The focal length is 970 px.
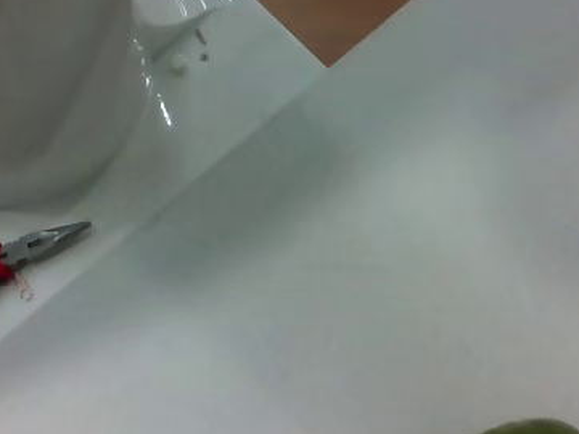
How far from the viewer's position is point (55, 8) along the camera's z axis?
0.62m

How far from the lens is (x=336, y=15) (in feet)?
3.27

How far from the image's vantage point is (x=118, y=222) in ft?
2.44

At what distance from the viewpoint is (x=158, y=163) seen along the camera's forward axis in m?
0.76

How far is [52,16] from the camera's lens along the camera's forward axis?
2.051 feet

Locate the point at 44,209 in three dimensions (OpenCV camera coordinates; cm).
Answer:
(-18.7, -0.5, 73.7)

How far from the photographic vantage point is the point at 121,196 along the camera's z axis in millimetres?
749

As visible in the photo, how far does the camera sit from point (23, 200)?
2.389ft

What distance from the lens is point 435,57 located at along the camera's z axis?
0.905 feet

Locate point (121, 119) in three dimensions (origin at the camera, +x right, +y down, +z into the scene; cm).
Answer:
(-12.9, -7.5, 74.0)

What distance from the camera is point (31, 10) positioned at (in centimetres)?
60.7

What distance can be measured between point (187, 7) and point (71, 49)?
15.5cm

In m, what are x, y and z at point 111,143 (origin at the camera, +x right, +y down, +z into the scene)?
(-0.137, -0.056, 0.743)
